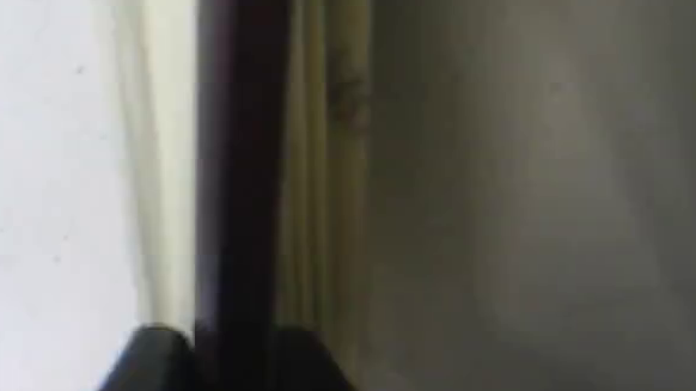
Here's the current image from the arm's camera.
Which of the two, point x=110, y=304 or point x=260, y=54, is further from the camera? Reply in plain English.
Point x=110, y=304 is the more distant one.
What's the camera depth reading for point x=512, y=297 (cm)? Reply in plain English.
The depth is 12.9 cm.
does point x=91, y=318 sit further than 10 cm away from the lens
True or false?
True
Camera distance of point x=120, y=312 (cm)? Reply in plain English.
Its depth is about 20.7 cm.
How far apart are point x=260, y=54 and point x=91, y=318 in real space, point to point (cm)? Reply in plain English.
My estimate is 14.0 cm.
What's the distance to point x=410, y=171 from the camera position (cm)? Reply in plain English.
About 13.3 cm from the camera.
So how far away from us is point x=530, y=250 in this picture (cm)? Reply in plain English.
About 12.5 cm.
